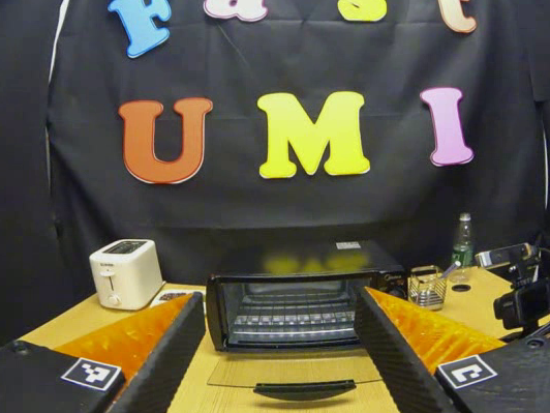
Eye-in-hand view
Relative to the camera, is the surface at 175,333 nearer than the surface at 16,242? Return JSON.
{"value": true}
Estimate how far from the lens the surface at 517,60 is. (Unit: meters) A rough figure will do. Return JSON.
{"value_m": 0.86}
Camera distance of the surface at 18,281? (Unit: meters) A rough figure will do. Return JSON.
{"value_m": 0.78}
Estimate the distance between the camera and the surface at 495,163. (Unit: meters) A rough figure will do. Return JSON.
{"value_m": 0.93}
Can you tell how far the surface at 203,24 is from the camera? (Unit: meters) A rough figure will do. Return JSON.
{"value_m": 0.91}
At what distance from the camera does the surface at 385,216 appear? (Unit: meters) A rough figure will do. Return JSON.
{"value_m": 0.98}
